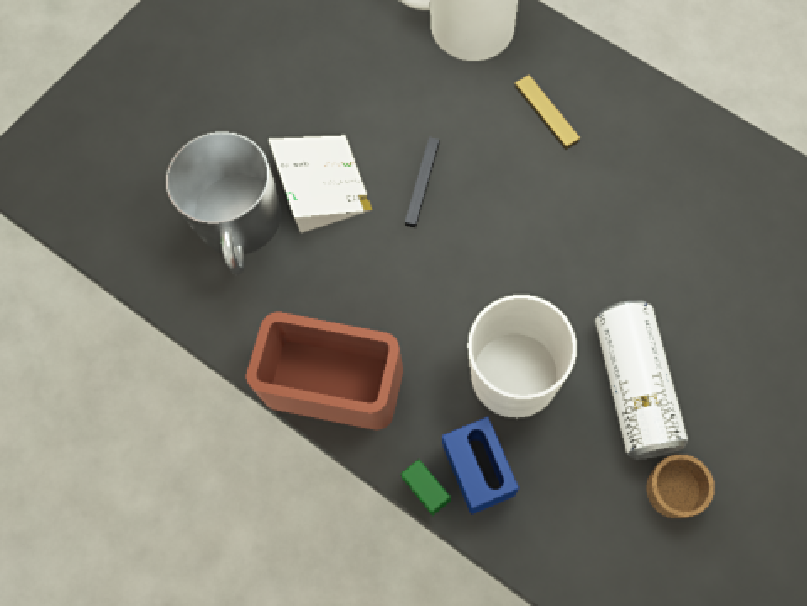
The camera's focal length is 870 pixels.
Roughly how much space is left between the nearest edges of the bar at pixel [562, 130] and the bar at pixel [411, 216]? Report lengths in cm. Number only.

10

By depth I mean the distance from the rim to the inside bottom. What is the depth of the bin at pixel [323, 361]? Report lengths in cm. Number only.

6

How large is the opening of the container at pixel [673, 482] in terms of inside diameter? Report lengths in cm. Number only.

4

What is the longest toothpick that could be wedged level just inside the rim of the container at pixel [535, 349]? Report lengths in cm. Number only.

8

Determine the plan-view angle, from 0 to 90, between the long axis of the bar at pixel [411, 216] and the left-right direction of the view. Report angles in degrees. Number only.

75

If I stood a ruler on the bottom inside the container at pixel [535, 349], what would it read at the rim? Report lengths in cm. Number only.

9

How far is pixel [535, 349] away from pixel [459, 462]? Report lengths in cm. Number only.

14

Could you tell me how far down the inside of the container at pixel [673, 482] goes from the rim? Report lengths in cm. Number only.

3

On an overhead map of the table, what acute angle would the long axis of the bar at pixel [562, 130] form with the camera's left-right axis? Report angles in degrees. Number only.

58

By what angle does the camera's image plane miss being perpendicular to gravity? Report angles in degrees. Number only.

20

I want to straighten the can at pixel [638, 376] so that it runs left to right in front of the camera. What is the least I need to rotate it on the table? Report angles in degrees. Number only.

81

